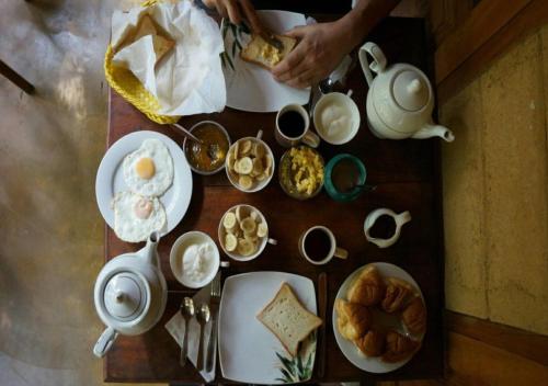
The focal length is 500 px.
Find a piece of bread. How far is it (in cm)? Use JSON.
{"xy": [288, 319], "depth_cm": 95.0}
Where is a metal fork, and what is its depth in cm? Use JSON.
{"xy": [214, 320], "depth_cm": 96.8}
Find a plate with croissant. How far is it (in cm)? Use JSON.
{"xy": [379, 317], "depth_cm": 96.8}
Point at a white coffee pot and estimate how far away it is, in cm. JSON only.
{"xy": [129, 294], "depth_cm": 82.5}
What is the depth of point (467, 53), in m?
0.922
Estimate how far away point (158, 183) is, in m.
0.991
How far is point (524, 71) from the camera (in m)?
0.793
